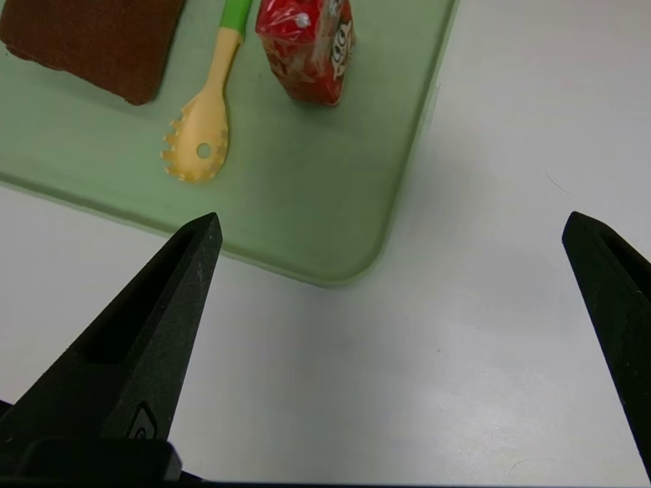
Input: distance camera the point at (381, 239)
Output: 27 cm.
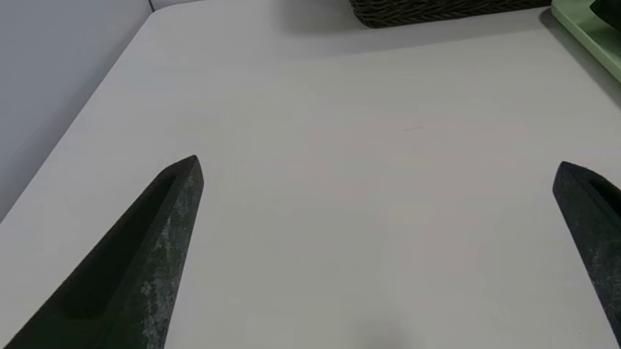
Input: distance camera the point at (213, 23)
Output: 55 cm.
